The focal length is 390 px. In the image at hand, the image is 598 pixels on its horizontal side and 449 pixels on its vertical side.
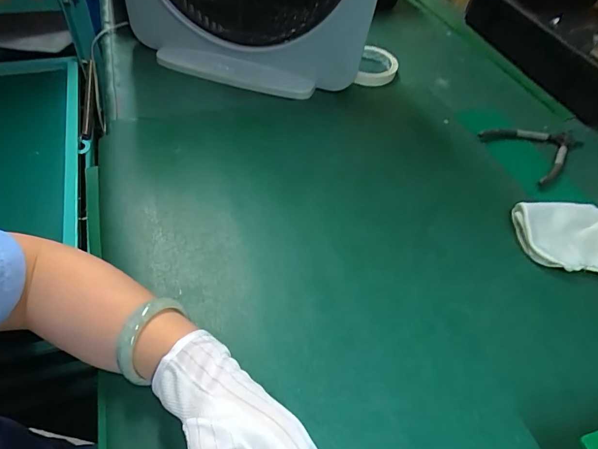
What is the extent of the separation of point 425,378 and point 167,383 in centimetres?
22.7

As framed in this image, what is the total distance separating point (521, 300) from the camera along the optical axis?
0.416 meters

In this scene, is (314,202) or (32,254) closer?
(32,254)

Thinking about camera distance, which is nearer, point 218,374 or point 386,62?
point 218,374

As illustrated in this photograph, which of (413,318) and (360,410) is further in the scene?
(413,318)

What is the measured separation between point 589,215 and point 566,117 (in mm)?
240

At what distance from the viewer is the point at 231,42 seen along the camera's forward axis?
1.867ft

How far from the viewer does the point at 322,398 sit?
1.064 feet

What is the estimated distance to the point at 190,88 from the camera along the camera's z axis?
1.827 ft

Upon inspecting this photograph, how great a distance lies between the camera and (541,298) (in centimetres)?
42.0

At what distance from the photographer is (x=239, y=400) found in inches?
9.24

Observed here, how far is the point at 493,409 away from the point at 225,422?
0.244 metres

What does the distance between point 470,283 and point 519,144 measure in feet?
0.860

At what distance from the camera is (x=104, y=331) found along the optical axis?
0.271 meters

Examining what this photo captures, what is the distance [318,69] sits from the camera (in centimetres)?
62.6

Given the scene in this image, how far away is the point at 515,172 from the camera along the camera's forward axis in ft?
1.777

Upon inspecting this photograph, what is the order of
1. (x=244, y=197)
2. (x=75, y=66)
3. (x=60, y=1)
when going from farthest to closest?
(x=75, y=66)
(x=60, y=1)
(x=244, y=197)

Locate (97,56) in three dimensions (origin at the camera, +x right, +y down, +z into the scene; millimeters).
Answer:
(-344, -282, 633)

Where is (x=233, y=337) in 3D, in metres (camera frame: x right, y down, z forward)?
(-0.062, 0.105, 0.347)

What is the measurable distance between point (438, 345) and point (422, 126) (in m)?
0.341

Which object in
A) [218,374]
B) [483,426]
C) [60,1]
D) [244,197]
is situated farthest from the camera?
[60,1]

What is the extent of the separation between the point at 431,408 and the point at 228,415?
0.635 ft

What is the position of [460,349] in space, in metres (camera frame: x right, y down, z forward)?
(0.147, 0.117, 0.375)
